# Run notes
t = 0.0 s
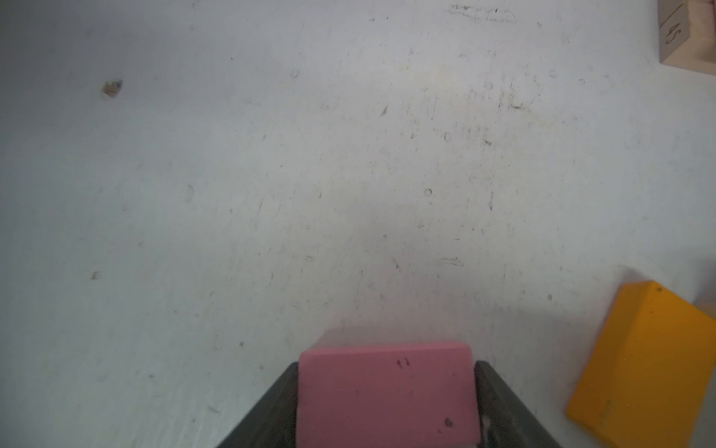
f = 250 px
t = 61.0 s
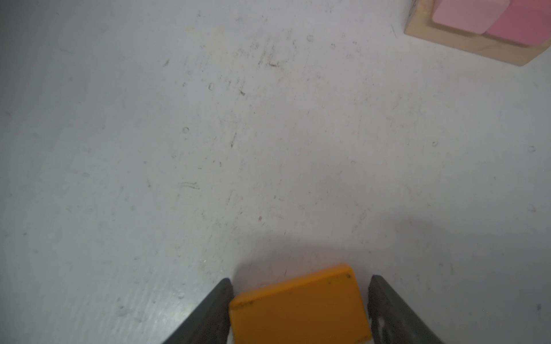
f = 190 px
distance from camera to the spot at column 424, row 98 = 0.117 meters
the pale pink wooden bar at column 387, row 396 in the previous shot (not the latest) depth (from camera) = 0.084 meters
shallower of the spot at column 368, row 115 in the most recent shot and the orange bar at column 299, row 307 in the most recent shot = the orange bar at column 299, row 307 in the most recent shot
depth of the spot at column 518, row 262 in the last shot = 0.096 meters
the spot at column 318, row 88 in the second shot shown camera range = 0.119 meters
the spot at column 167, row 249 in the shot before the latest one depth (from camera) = 0.109 meters
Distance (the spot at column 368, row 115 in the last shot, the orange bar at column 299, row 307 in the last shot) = 0.103 meters
